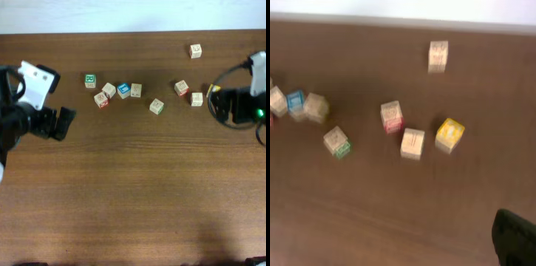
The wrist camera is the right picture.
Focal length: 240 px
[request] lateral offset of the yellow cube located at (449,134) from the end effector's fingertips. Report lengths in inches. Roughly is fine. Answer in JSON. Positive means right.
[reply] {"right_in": 4}
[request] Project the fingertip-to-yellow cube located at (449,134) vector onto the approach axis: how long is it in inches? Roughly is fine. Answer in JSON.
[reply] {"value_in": 10}
